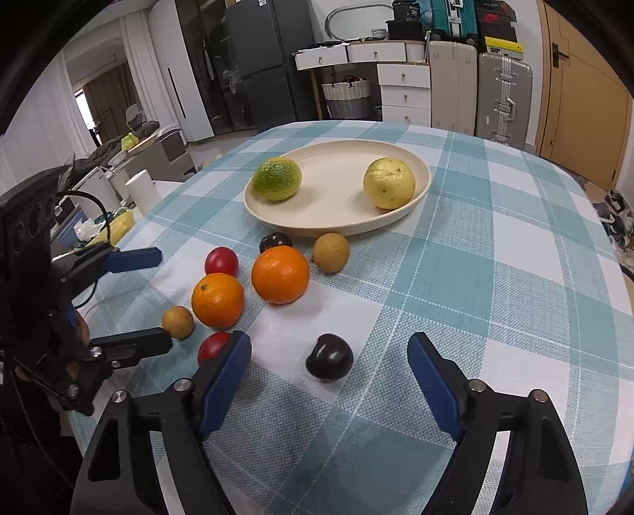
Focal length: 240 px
worktop position in the image = 495,285
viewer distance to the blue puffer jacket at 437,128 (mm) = not in view
the spot at 322,306 depth (mm) = 169
the spot at 528,318 ↔ the spot at 470,196 distance (mm) = 155
